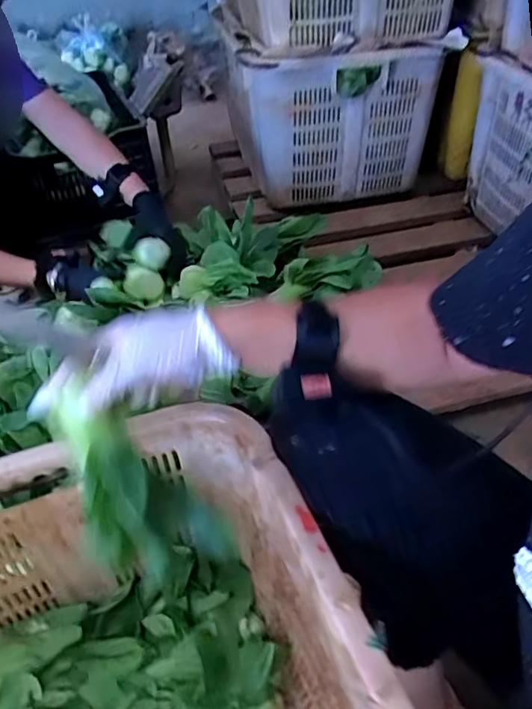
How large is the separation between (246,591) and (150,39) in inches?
97.26

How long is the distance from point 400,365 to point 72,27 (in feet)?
8.09

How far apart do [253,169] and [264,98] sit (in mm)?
273

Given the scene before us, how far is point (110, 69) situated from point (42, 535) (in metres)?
2.19

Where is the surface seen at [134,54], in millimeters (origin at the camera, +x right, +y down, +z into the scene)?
(-584, -1339, 2384)

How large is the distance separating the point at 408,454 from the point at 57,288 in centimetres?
77.2

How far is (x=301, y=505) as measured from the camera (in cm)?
48.2

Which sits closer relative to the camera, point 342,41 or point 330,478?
point 330,478

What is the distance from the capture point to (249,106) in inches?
45.19

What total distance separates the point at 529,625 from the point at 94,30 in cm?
257.9

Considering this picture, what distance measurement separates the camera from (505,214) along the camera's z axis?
111.5cm

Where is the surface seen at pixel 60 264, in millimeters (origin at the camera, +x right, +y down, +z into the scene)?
(-374, -164, 974)

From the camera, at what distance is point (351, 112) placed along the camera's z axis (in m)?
1.18

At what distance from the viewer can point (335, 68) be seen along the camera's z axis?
3.590 feet

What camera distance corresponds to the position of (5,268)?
3.196 feet

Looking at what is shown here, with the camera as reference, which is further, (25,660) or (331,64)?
(331,64)

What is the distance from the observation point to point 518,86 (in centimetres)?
100.5

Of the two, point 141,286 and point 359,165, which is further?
point 359,165

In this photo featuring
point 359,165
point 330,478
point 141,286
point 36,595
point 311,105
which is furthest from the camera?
point 359,165

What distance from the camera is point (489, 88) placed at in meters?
1.08

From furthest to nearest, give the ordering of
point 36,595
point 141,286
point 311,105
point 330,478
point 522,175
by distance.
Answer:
point 311,105
point 522,175
point 141,286
point 36,595
point 330,478

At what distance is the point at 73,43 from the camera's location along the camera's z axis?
7.566ft

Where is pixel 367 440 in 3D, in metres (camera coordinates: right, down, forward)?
(0.086, 0.073, 0.453)
